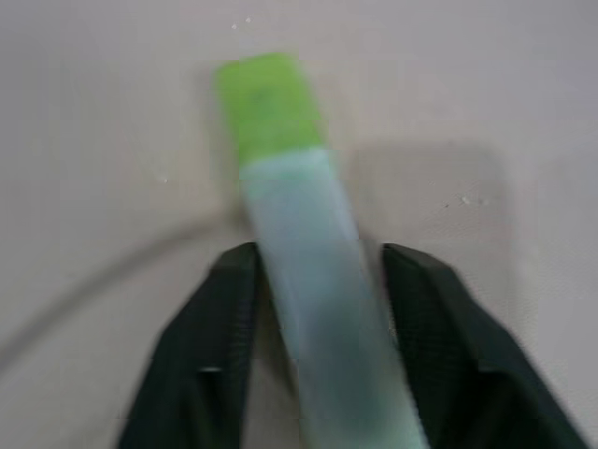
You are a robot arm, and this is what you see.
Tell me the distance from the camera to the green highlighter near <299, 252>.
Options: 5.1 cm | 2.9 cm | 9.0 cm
9.0 cm
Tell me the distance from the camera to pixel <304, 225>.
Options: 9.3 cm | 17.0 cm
9.3 cm
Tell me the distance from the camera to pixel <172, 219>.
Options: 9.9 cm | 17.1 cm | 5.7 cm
9.9 cm
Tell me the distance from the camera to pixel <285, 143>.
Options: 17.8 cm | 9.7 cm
9.7 cm
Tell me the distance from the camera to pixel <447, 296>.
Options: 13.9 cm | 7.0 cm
7.0 cm
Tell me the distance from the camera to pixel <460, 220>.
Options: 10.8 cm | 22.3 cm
10.8 cm
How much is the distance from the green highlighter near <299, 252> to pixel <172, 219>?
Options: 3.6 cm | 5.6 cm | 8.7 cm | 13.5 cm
3.6 cm
